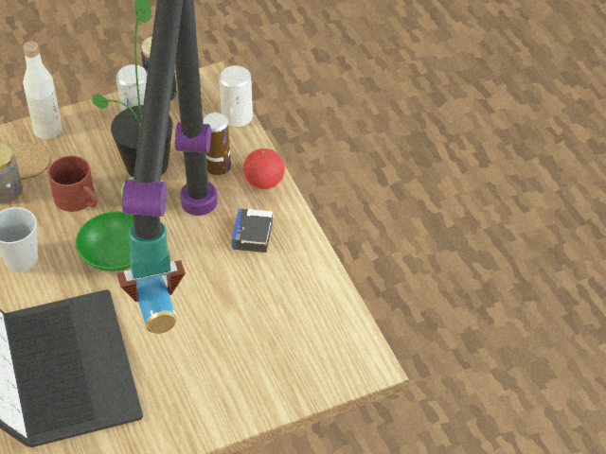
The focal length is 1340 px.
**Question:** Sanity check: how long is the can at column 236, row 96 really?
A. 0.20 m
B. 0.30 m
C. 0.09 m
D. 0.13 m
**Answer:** D

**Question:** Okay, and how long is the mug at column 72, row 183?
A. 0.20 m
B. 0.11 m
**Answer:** B

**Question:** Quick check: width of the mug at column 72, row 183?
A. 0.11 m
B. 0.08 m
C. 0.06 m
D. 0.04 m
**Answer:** B

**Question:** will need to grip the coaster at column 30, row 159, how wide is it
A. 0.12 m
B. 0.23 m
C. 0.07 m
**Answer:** C

